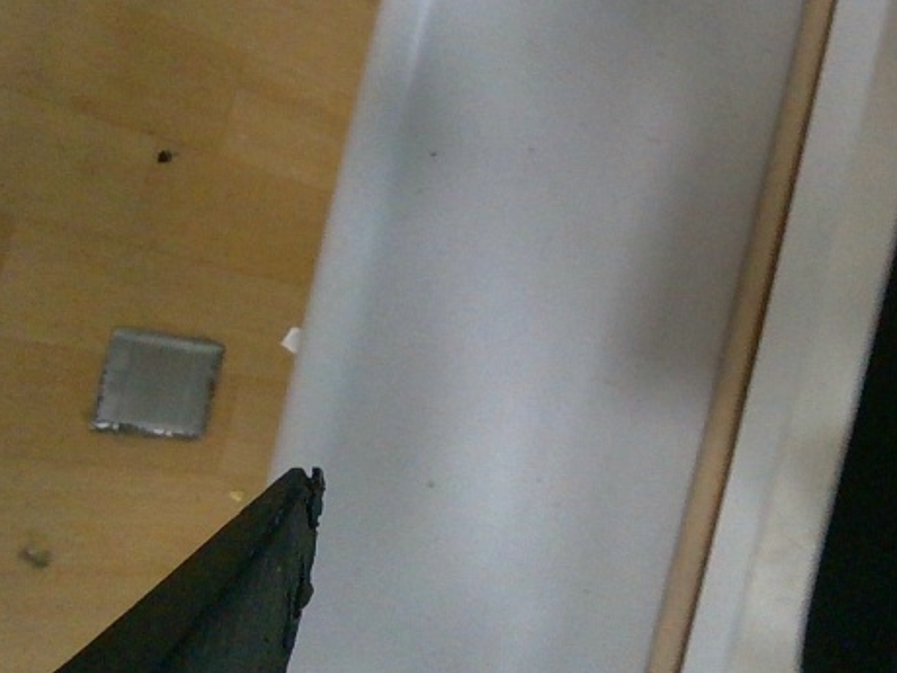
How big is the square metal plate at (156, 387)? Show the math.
Actual span ≈ 11.5 cm
Opposite edges: (150, 436), (166, 333)
Span in the image = √((166 - 150)² + (436 - 333)²) = 104 px
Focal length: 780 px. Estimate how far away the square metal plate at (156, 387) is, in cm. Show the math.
Depth = focal length × actual span / span in the image = 780 × 11.5 / 104 = 86.2 cm
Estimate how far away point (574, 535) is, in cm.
27.5
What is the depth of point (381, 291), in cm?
22.7
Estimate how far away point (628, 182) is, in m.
0.274
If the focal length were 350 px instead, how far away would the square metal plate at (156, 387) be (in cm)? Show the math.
Depth = focal length × actual span / span in the image = 350 × 11.5 / 104 = 38.7 cm
